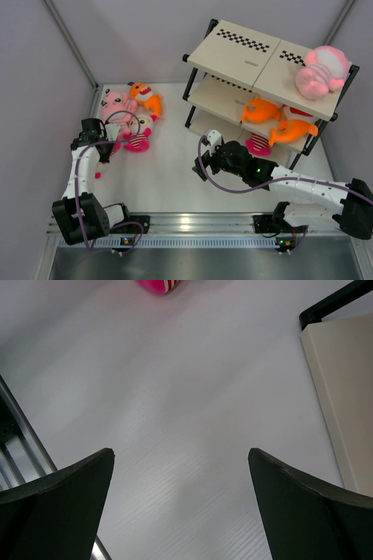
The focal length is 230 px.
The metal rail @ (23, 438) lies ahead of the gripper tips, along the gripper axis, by 11.6cm.
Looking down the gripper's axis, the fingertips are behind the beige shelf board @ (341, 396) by 11.9cm.
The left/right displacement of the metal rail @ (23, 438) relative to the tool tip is 23.7cm to the left.
